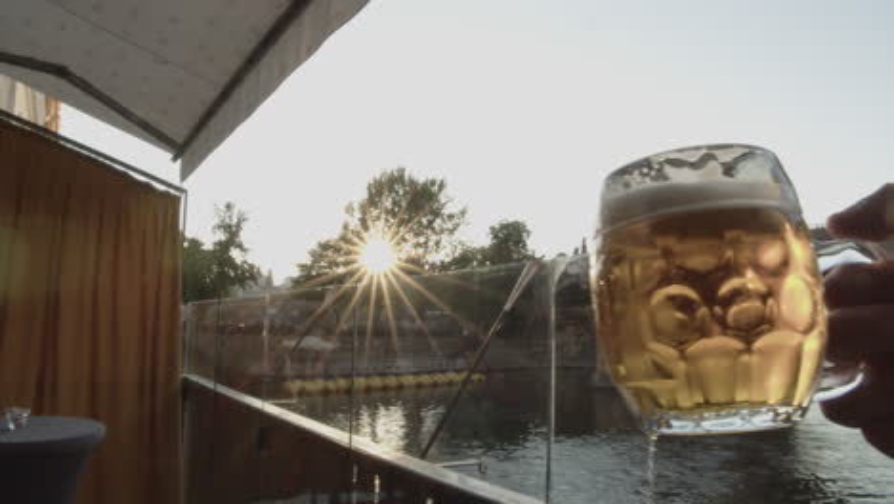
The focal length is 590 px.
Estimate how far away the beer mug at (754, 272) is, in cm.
50.1
